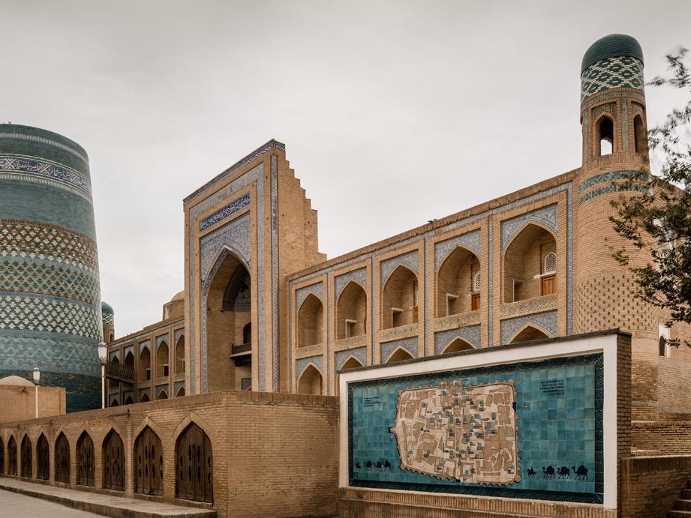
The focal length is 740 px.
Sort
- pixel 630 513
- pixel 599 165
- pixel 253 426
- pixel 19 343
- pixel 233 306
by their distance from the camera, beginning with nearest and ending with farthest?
1. pixel 630 513
2. pixel 253 426
3. pixel 599 165
4. pixel 233 306
5. pixel 19 343

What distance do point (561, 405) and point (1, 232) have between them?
2940cm

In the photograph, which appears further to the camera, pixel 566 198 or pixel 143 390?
pixel 143 390

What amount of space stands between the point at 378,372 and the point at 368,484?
1.46 metres

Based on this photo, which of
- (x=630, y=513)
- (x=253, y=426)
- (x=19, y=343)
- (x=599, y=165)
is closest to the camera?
(x=630, y=513)

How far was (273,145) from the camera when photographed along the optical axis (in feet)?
73.2

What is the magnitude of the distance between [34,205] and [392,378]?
27005 mm

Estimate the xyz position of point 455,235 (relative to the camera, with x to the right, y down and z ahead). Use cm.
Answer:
(258, -54, 1737)

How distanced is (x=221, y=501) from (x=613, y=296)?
7.86 m

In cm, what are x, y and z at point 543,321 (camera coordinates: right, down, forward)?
(401, 128, 1499)

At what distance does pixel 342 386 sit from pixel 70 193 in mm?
26707

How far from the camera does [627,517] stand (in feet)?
22.1

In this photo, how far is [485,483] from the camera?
26.2 ft

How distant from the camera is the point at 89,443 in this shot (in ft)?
46.5

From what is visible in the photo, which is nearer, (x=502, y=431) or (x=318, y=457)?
(x=502, y=431)

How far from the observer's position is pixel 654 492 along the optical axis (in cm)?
704

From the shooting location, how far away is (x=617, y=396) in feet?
22.4

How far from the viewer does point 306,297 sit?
71.4 feet

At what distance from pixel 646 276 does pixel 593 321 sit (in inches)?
238

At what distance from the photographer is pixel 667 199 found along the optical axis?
725 cm

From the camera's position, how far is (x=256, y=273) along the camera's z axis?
75.0 ft

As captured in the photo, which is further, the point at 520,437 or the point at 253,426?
the point at 253,426

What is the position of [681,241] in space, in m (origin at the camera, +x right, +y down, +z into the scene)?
(3.40, -0.18, 7.53)
